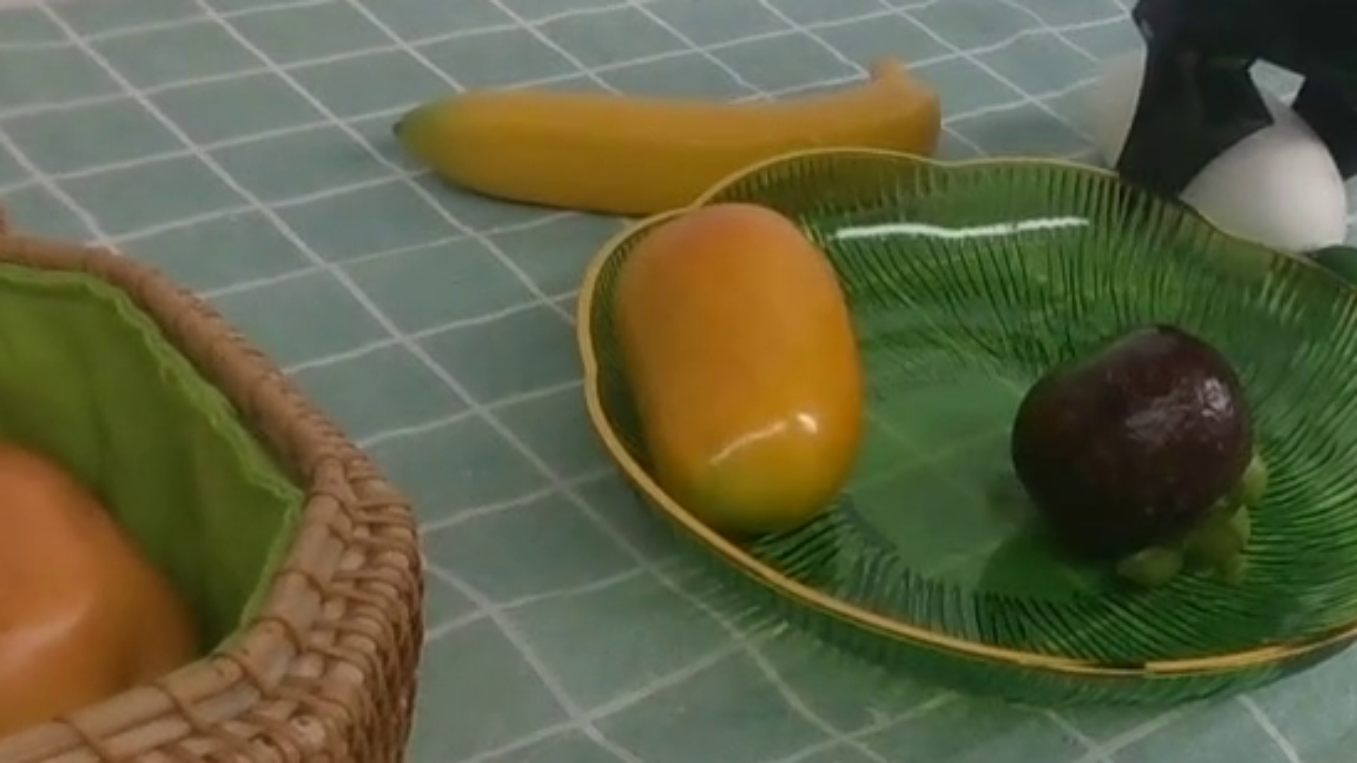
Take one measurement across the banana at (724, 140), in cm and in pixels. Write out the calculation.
Physical span ≈ 17.2 cm
Endpoints: (424, 164), (940, 124)
Span in the image = √((940 − 424)² + (164 − 124)²) = 518 px
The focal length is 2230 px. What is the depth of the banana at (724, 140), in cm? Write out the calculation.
Depth = focal length × physical span / span in the image = 2230 × 17.2 / 518 = 74.0 cm
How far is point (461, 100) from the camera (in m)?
0.734
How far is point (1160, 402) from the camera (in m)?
0.569
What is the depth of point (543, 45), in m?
0.851
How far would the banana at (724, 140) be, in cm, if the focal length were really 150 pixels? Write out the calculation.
Depth = focal length × physical span / span in the image = 150 × 17.2 / 518 = 5.0 cm
